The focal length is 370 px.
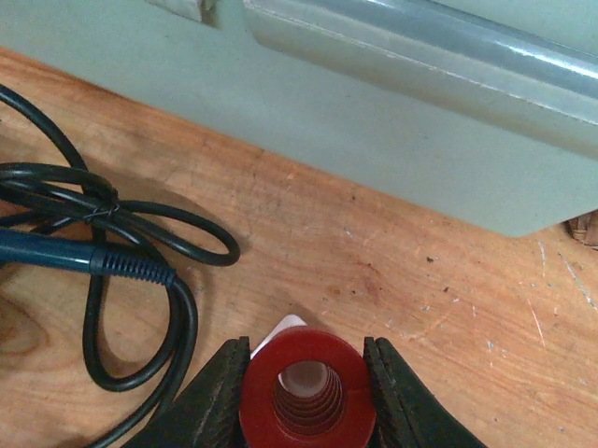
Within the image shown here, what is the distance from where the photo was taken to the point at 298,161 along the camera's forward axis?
0.21m

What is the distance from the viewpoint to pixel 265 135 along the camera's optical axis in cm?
19.3

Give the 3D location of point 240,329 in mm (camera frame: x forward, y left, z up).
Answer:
(179, 32, -50)

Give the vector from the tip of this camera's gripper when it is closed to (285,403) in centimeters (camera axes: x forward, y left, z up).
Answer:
(0.2, 0.6, -1.3)

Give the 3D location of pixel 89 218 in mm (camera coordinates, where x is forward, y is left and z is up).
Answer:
(162, 97, 4)

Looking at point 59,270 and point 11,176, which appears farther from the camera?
point 59,270

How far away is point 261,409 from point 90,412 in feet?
0.41

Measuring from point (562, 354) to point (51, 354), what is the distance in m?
0.25

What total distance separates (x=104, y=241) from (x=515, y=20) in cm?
18.6

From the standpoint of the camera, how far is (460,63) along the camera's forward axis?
0.10 meters

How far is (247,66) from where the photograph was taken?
0.14m

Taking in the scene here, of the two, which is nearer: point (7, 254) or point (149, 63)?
point (7, 254)

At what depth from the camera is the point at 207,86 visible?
0.17 meters

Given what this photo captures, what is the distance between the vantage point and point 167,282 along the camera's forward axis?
0.527 feet

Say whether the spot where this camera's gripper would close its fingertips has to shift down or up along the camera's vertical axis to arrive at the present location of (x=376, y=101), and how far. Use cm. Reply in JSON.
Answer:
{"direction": "up", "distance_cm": 8.1}

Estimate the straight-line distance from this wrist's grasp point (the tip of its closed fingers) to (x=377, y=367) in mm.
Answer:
26

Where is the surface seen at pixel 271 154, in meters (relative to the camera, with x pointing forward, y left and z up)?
(0.218, 0.020, 0.044)

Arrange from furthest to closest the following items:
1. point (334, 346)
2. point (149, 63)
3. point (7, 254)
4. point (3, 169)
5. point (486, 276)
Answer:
point (486, 276) → point (149, 63) → point (7, 254) → point (3, 169) → point (334, 346)

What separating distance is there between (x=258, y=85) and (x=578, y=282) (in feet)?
0.66

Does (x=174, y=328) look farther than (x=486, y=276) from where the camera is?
No

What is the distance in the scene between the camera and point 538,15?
0.329ft

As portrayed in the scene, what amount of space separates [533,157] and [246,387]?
0.413 ft

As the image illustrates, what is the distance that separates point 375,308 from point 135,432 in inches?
4.86

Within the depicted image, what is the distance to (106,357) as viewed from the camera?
16.8cm

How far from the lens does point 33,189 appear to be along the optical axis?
153mm

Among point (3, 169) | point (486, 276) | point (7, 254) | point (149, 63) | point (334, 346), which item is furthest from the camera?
point (486, 276)

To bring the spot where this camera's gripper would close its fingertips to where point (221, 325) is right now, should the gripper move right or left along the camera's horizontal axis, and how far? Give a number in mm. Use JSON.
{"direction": "left", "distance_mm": 42}
